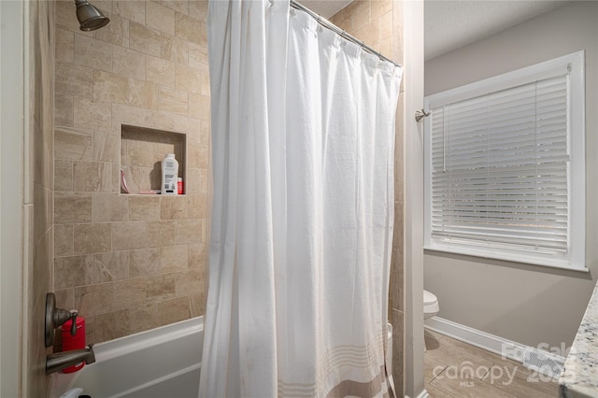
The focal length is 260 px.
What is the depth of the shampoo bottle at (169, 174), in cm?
160.0
